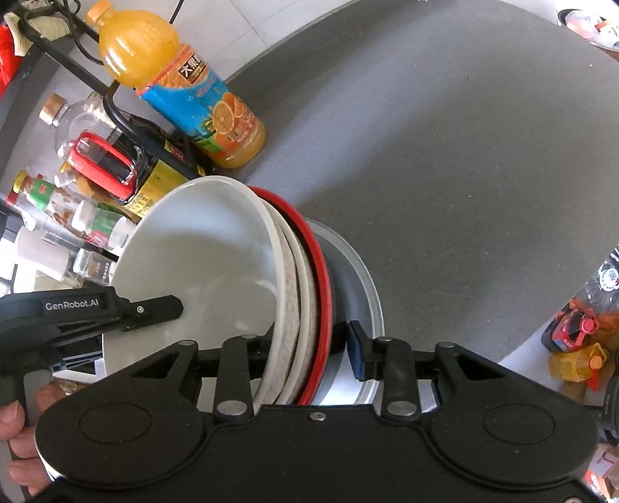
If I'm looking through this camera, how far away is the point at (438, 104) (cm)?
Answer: Estimated at 25.5 cm.
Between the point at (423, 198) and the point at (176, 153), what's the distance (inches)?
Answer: My estimate is 11.1 in.
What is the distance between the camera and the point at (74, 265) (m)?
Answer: Roughly 0.314 m.
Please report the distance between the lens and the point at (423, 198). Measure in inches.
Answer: The camera is 8.9 in from the point at (423, 198).
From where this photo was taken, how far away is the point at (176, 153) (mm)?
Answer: Roughly 303 mm from the viewpoint.
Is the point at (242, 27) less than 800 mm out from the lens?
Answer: yep
